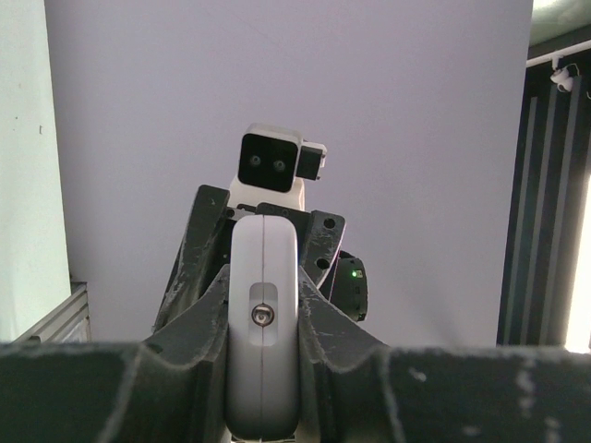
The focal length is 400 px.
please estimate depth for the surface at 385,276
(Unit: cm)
Depth: 89 centimeters.

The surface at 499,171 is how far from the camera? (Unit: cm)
Close to 88 centimeters.

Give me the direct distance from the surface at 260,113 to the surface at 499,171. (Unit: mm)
About 526 millimeters.

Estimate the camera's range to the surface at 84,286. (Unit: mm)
Close to 810 millimeters.

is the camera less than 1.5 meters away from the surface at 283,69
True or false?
true

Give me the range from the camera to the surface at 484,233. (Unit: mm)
Around 903 millimeters.

